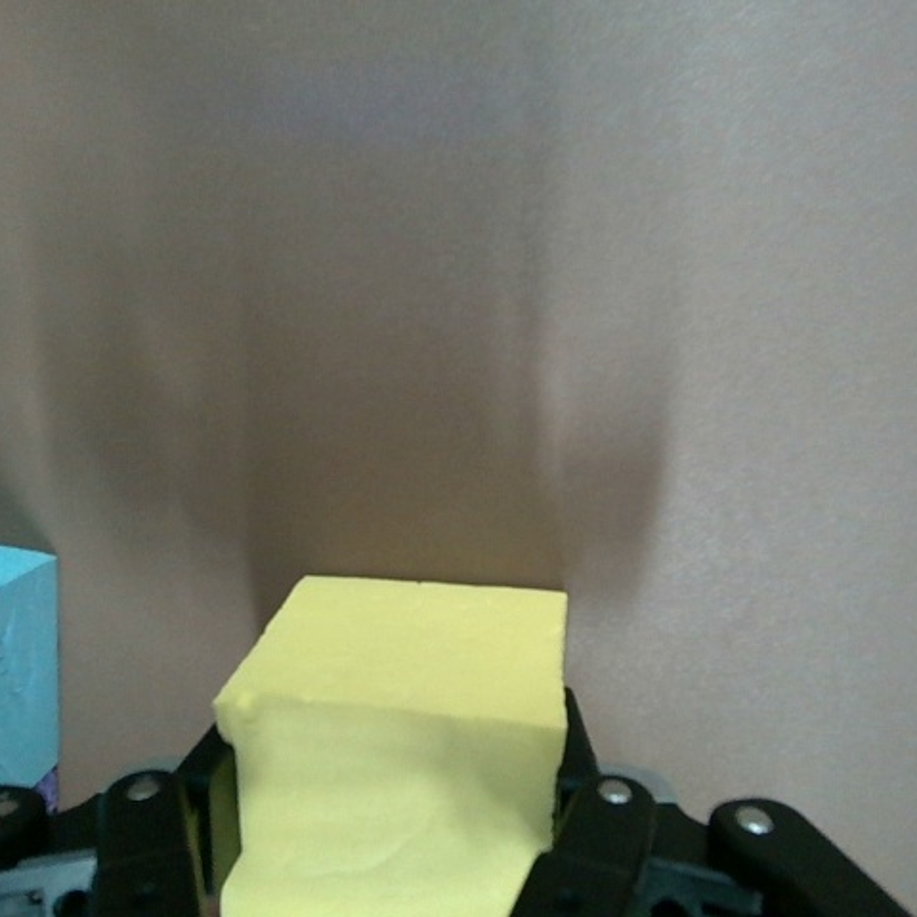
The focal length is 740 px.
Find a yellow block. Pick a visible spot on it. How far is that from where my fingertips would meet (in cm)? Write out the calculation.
Where the fingertips would meet: pixel (406, 747), depth ≈ 16.4 cm
Yellow block: pixel (394, 715), depth ≈ 12.9 cm
Ahead = object depth − fingertip depth = 12.9 − 16.4 = -3.5 cm
Right of the fingertips ≈ 0.0 cm
Down from the fingertips ≈ -1.9 cm
Straight-line distance = √(ahead² + right² + down²) = √((-3.5)² + 0.0² + (-1.9)²) = 4.0 cm
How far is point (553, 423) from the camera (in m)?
0.167
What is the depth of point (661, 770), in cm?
18.2
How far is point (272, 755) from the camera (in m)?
0.129
